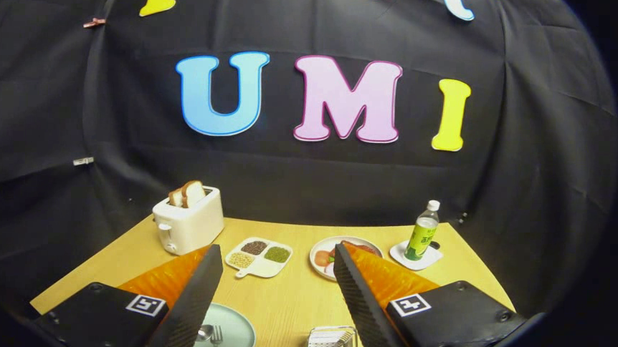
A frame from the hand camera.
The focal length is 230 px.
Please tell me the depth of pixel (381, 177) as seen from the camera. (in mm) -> 787 millimeters
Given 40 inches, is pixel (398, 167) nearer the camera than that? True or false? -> true
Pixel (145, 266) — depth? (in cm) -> 48.1 centimeters
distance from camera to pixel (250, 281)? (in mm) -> 509 millimeters
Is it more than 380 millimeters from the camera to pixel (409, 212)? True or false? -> true
